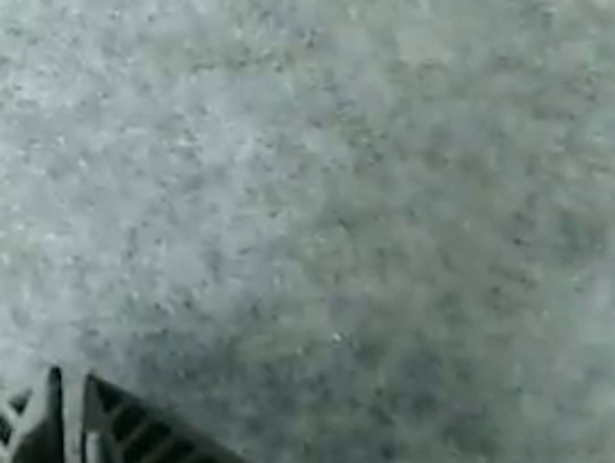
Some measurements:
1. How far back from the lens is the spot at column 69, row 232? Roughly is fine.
16 cm
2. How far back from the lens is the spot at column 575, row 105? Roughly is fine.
17 cm
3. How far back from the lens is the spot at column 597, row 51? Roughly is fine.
18 cm
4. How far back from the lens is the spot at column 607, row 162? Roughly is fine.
17 cm
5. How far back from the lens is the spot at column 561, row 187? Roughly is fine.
17 cm
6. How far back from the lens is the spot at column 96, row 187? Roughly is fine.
16 cm
